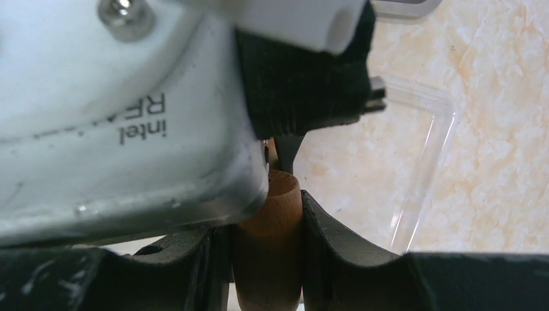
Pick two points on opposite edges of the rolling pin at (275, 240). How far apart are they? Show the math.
Physical size ≈ 2.6 cm
Endpoints: (234, 240), (302, 240)
Size in pixels = 302 - 234 = 68 px
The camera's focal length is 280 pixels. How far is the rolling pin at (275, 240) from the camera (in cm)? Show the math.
Depth = focal length * physical size / size in pixels = 280 * 2.6 / 68 = 10.7 cm
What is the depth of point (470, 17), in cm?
30.8
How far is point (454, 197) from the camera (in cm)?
36.4
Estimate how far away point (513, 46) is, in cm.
32.9
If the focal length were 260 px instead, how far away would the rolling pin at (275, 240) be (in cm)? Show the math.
Depth = focal length * physical size / size in pixels = 260 * 2.6 / 68 = 9.9 cm
